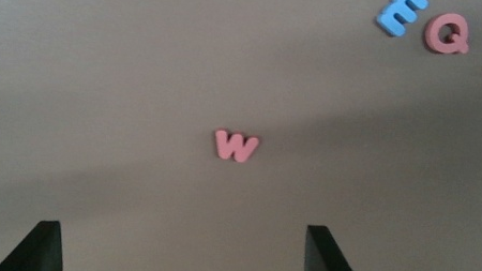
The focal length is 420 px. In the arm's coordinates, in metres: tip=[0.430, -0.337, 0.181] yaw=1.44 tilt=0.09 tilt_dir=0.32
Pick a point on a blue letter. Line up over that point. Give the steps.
Blue letter: pixel (397, 13)
Spot straight below the gripper: (189, 124)
Gap right in the picture: about 0.171 m
Gap up in the picture: about 0.089 m
Picture right, in the arm's axes = (cos(yaw), sin(yaw)) = (cos(1.44), sin(1.44)) = (0.130, 0.991)
Picture up, in the arm's axes = (-sin(yaw), cos(yaw)) = (-0.991, 0.130)
Move = gap right * picture right + gap up * picture up = 0.171 * (0.130, 0.991) + 0.089 * (-0.991, 0.130) = (-0.066, 0.181) m
Target = tip + move = (0.430, -0.337) + (-0.066, 0.181) = (0.364, -0.156) m
Distance to move = sqrt((-0.066)^2 + 0.181^2) = 0.193 m
Already lined up (within 0.02 m)? 0.193 >= 0.02, so no
